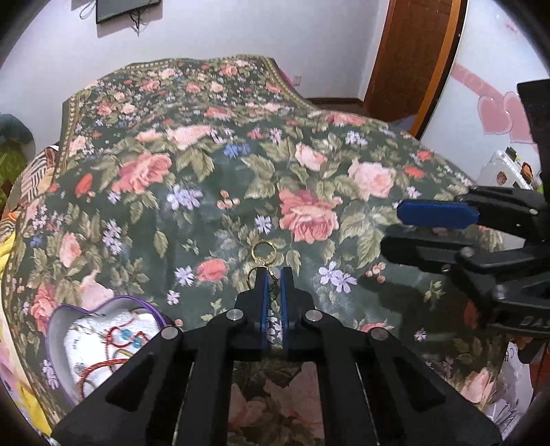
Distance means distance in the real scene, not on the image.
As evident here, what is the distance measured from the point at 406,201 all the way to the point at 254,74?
68.7 centimetres

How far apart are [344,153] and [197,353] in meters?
0.214

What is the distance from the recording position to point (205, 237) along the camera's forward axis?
15.6 centimetres

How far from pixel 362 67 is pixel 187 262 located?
233.5 cm

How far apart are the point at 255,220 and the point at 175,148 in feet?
0.382

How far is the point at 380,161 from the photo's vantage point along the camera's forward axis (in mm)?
183

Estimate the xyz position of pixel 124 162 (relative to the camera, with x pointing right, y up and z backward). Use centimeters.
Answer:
(-15.5, 6.1, -17.0)

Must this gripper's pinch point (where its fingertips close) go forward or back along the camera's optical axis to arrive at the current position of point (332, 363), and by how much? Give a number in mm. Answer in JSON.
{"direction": "back", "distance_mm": 77}

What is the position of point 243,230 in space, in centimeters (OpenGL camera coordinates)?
(-2.6, -0.7, -16.7)

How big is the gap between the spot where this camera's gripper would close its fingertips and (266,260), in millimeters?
28

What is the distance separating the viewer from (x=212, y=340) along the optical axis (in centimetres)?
6.2

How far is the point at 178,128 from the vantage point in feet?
0.715

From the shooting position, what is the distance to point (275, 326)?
12.5 centimetres

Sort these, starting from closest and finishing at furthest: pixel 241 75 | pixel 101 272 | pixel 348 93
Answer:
pixel 101 272, pixel 241 75, pixel 348 93

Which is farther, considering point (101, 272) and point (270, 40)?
point (270, 40)

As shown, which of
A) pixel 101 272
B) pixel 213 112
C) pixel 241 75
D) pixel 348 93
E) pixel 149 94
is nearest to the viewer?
pixel 101 272

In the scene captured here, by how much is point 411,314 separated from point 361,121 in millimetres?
241

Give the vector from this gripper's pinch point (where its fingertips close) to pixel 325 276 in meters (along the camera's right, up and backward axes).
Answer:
(0.037, -0.007, -0.021)

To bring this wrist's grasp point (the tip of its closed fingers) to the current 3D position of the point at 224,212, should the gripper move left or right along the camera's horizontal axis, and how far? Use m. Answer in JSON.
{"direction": "left", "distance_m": 0.041}

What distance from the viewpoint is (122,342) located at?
0.084 meters

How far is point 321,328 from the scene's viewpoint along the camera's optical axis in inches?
2.76

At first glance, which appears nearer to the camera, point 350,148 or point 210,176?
point 210,176

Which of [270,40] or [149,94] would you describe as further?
[270,40]

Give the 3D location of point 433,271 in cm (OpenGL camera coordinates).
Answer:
(7.7, -2.4, -8.0)

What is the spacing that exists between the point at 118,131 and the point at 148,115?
0.085 m

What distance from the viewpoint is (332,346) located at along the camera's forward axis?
61mm

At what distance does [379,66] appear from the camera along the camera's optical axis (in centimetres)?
143.1
